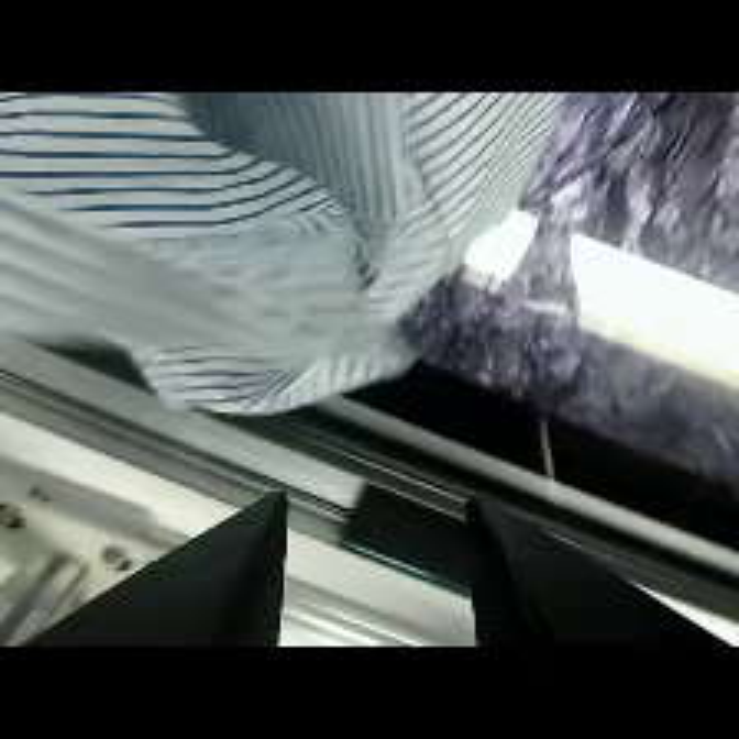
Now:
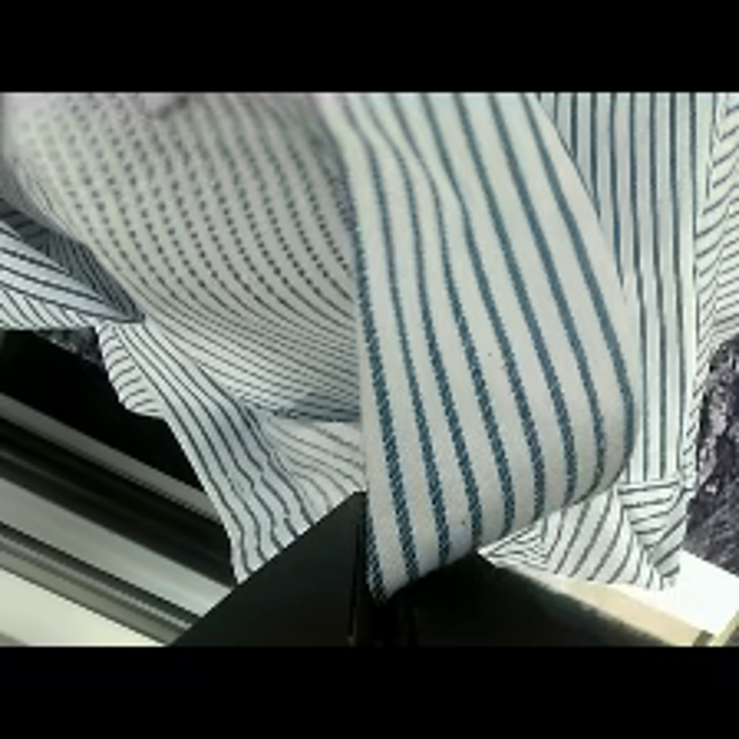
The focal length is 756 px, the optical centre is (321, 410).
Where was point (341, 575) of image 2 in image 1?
on the gripper
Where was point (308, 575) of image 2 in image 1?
on the gripper
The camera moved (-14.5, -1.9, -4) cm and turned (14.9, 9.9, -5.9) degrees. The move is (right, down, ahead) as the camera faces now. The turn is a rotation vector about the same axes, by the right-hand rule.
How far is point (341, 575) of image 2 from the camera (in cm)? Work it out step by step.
In image 1: it moves with the camera, so can't triangulate
Estimated depth: about 12.9 cm
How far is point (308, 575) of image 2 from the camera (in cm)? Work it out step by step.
In image 1: it moves with the camera, so can't triangulate
Estimated depth: about 12.6 cm
